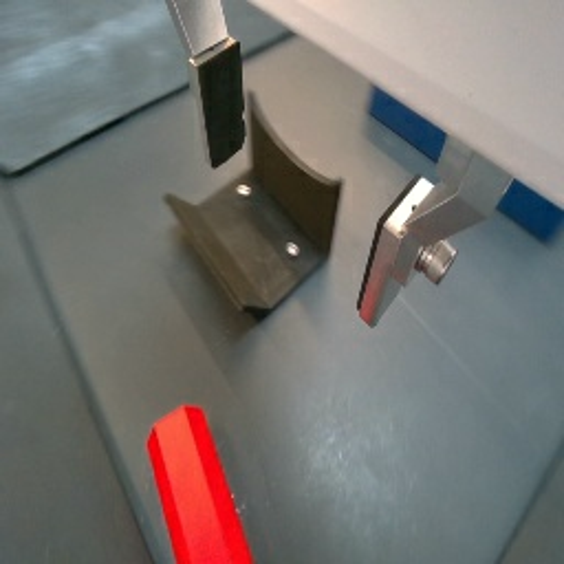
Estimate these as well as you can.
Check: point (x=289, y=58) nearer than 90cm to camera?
yes
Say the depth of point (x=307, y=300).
about 31.0cm
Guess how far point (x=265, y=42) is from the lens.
about 49.1cm
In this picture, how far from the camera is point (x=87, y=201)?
about 35.8cm
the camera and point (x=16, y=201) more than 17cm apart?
yes
